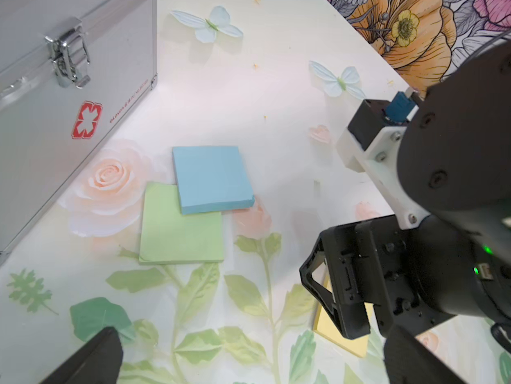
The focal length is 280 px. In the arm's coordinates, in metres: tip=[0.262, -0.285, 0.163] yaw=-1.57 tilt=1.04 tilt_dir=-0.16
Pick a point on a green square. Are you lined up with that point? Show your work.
Green square: pixel (181, 238)
Spot straight below the gripper: (202, 358)
Gap right in the image ~ -0.031 m
Gap up in the image ~ 0.094 m
Image right, in the arm's axes = (cos(yaw), sin(yaw)) = (cos(-1.57), sin(-1.57)) = (0.001, -1.000)
Image up, in the arm's axes = (-sin(yaw), cos(yaw)) = (1.000, 0.001)
Move = gap right * image right + gap up * image up = -0.031 * (0.001, -1.000) + 0.094 * (1.000, 0.001) = (0.094, 0.031) m
Target = tip + move = (0.262, -0.285) + (0.094, 0.031) = (0.356, -0.254) m
Length of the move = sqrt(0.094**2 + 0.031**2) = 0.099 m
Lined up (within 0.02 m)? 0.099 >= 0.02, so no
